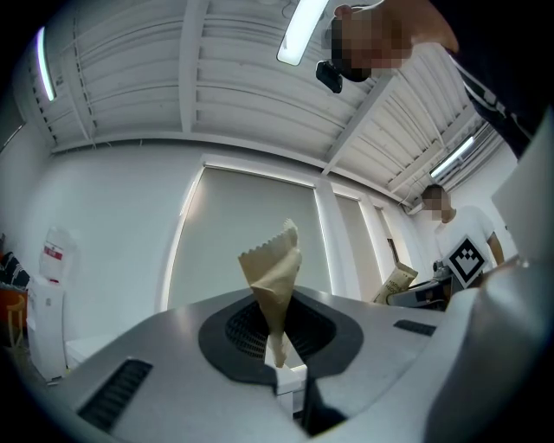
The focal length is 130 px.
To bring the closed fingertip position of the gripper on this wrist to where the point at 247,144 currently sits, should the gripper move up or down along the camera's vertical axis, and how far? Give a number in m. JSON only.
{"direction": "up", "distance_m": 1.027}

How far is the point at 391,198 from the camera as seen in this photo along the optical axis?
2.758 m

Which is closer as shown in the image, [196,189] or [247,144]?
[196,189]

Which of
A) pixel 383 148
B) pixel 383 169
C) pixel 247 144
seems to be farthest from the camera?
pixel 383 169

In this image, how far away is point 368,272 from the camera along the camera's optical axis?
1.657m

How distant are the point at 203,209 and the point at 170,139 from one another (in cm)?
125.6

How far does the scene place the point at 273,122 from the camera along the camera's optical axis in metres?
1.444

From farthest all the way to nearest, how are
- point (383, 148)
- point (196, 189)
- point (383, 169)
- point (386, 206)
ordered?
point (386, 206), point (383, 169), point (383, 148), point (196, 189)

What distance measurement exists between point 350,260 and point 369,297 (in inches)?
30.56

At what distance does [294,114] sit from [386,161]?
1.967m

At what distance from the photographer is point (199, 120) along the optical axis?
127.7cm

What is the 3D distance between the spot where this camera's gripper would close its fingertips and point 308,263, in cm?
139.4

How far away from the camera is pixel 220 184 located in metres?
1.465

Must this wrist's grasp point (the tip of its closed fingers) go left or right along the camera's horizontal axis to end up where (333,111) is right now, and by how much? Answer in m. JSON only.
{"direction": "right", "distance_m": 0.702}

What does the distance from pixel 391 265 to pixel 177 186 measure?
118.17 inches

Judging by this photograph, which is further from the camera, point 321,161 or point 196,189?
point 321,161

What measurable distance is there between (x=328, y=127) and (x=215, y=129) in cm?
151.3

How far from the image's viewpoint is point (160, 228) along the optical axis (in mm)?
857

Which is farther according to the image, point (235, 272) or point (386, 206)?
point (386, 206)

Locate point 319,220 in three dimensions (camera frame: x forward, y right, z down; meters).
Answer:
(1.774, 0.578, -0.015)

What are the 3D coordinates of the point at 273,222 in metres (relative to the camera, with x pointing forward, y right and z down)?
(1.483, -0.060, 0.018)

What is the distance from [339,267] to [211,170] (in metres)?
1.953

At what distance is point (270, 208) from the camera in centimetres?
156.1

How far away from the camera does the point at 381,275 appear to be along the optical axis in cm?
170.9

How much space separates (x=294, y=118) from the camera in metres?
1.408

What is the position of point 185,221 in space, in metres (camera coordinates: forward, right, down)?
(1.117, -0.901, -0.002)

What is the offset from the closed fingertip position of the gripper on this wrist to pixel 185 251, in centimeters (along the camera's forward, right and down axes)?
(88.4, -82.2, 21.2)
